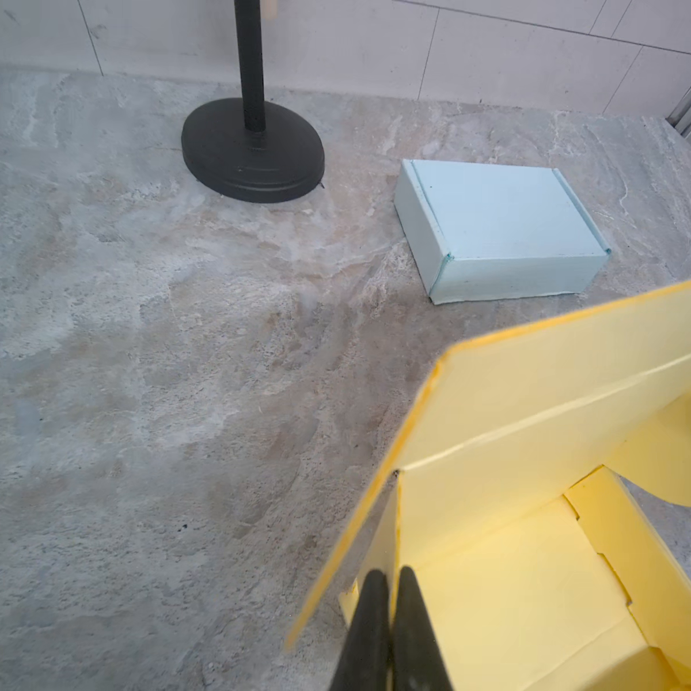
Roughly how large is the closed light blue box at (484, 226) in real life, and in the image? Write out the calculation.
Physical size ≈ 16.4 cm
Edge pixels: (405, 233), (591, 219)
Apparent size = √((591 - 405)² + (233 - 219)²) = 187 px
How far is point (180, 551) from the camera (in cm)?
18.6
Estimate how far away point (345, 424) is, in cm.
23.7
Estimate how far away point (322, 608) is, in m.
0.188
